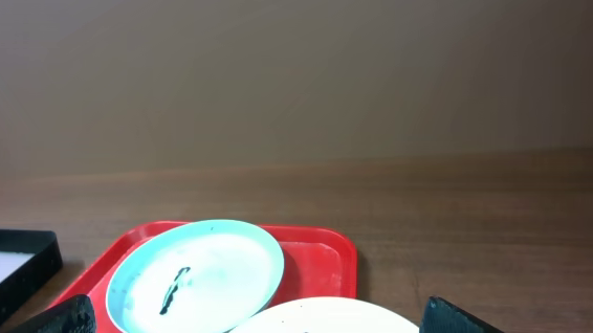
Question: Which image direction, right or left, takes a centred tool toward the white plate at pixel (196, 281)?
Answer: Left.

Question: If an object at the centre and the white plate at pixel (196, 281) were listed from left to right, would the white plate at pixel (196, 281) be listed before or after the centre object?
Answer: Before.

